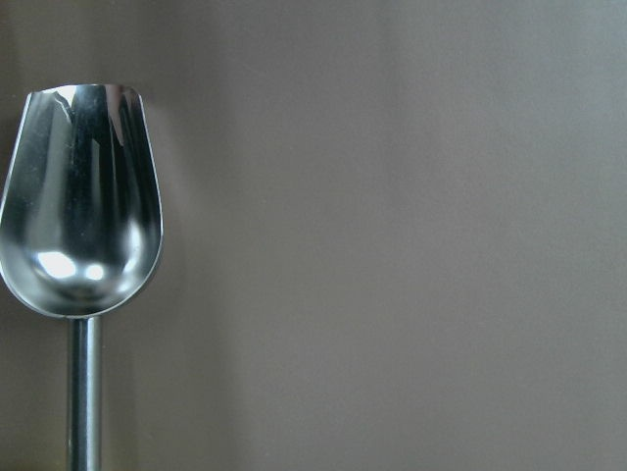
Prompt: Distance from point (x=329, y=407) to point (x=415, y=130) in centimetres? Just the number.
Response: 19.9

Prompt: Determine whether point (x=329, y=407) is positioned at a distance of less than 20 centimetres from the camera.
Response: no

Prompt: From the camera's point of view, which is nearer: point (x=48, y=431) or point (x=70, y=386)?
Response: point (x=70, y=386)

Prompt: Compute the depth of point (x=169, y=365) in camera coordinates. Measure in centimetres. Just the number.
Response: 31.3

Prompt: please estimate depth for point (x=403, y=347)
Measure in centimetres. Just the number.
Response: 31.5

Prompt: How far off is point (x=415, y=130) from whoever took this picture in centimetres? Just the number.
Response: 30.3

Prompt: Straight-line distance, point (x=169, y=365) to point (x=413, y=451) in centimetres? Just the number.
Response: 18.2

Prompt: Find the depth of point (x=413, y=451). Measure in centimetres. Just the number.
Response: 32.1

